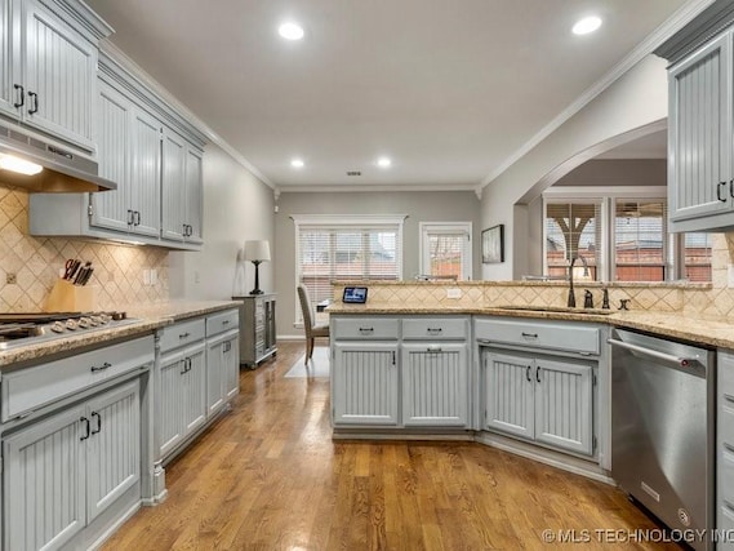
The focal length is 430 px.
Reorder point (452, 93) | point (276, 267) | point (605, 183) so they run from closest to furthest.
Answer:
point (452, 93) → point (605, 183) → point (276, 267)

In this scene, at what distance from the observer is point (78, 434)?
166cm

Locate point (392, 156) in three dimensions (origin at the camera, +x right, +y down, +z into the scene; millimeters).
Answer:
(335, -1543, 5552)

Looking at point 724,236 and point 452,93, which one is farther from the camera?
point 452,93

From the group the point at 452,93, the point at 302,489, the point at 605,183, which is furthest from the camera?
the point at 605,183

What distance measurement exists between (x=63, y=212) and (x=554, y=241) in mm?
5889

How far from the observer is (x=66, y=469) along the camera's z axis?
1593mm

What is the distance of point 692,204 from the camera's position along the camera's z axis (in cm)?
210

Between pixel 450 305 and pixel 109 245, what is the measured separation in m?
2.48

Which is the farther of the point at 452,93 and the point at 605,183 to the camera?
the point at 605,183

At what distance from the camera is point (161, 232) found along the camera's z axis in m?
3.09

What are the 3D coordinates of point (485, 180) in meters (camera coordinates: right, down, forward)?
(1.92, -1.55, 6.93)

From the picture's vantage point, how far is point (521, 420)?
2.72m

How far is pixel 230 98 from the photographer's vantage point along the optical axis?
12.0 feet

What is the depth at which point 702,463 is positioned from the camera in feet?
5.50

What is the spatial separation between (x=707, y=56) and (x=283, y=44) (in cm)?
231

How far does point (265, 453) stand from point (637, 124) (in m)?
3.32

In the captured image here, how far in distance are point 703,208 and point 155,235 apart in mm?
3219

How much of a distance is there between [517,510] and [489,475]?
37 cm

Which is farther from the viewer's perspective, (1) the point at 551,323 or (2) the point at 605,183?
(2) the point at 605,183

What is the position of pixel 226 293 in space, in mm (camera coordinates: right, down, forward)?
(-1705, 218, 5168)

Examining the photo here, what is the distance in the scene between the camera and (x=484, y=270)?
23.4 ft

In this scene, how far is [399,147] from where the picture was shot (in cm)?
514
